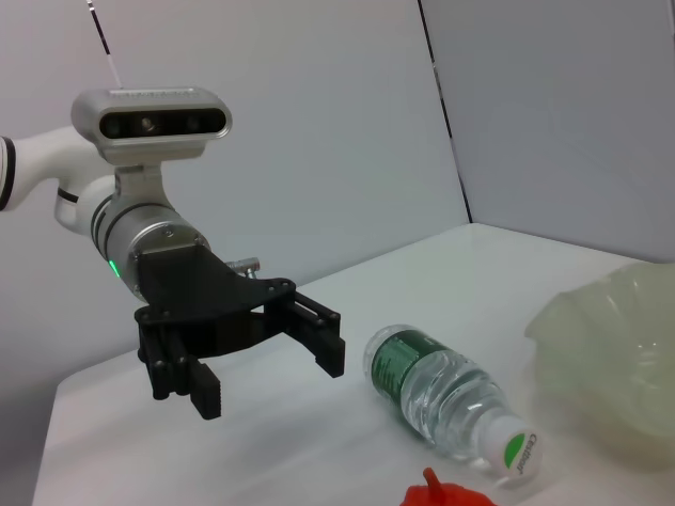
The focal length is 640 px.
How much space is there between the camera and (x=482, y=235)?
0.874 meters

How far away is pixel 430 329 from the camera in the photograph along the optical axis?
0.636 metres

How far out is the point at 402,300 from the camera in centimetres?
73.1

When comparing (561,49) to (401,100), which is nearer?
(561,49)

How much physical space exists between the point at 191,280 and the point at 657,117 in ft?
1.433

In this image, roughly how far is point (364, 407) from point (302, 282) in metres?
0.382

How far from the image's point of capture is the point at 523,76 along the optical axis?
2.343 feet

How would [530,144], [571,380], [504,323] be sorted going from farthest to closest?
[530,144] > [504,323] > [571,380]

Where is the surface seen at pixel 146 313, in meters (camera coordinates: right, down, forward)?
(-0.095, 0.030, 0.324)

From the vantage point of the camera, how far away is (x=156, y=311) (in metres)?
0.324

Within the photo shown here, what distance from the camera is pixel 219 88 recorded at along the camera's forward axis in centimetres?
81.4

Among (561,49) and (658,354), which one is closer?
(658,354)

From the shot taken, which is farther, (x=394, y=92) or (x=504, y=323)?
(x=394, y=92)

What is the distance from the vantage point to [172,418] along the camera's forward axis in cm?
61.4

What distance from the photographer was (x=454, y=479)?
0.411 m

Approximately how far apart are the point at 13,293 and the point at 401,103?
0.548 meters

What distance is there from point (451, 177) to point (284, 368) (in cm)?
41.4

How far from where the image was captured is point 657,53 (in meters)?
0.542

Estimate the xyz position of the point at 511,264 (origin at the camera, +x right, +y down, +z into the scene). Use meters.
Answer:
(0.200, 0.013, 0.743)

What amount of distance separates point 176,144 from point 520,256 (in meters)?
0.506

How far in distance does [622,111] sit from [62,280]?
660mm

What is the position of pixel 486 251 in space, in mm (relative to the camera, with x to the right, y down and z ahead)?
(186, -2, 808)

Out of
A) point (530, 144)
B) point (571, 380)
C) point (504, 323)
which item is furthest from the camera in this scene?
point (530, 144)
